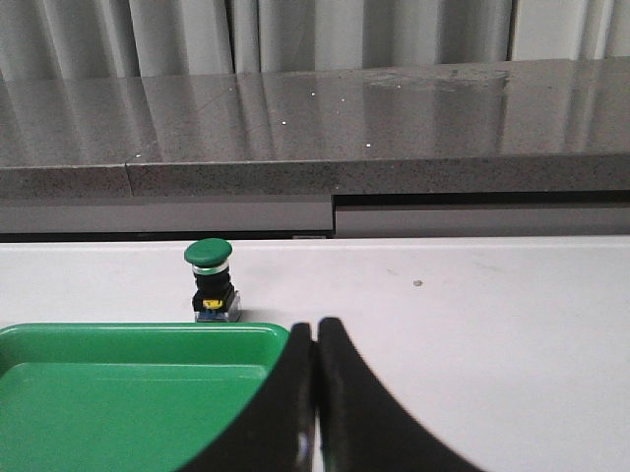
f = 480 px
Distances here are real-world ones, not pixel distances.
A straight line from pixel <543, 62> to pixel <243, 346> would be 89 cm long.
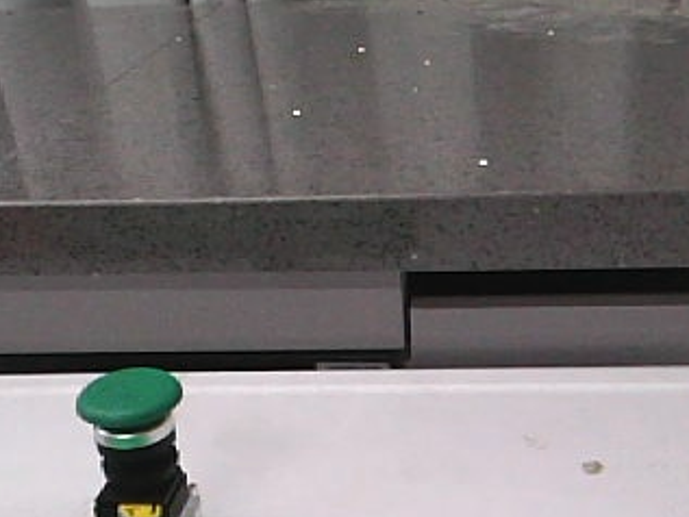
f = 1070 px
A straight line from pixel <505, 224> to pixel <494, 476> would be 12 cm long.
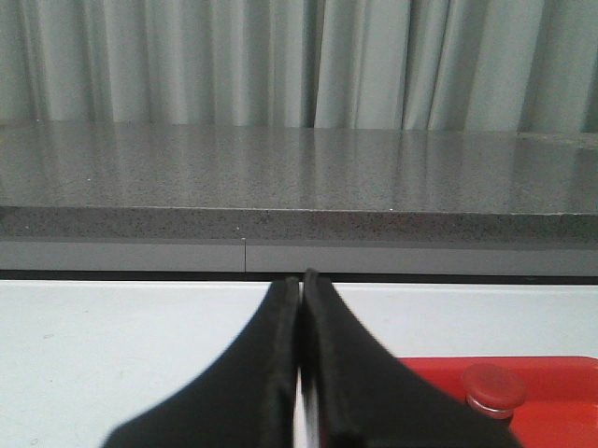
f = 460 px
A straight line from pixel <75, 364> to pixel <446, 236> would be 42 cm long.
